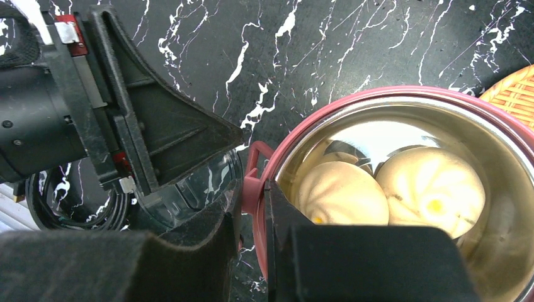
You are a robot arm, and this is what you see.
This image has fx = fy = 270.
Cutting the print down the middle and keeping only the right piece, would you still have most of the bowl at [386, 121]? Return JSON. Answer: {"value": "yes"}
If the photo were mistakenly rotated 180 degrees and then flipped left-to-right, which side of centre would the woven plate at [511, 94] be on, right or left? Return JSON. Answer: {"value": "right"}
